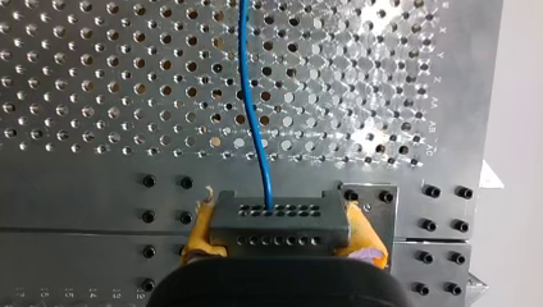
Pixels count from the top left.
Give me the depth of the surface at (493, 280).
38.4cm.

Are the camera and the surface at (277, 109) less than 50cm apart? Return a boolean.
True

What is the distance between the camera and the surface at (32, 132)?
30.7cm.

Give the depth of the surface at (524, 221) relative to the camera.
37.4cm.

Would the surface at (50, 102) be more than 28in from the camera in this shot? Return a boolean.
False

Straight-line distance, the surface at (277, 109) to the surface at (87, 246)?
19.5cm.

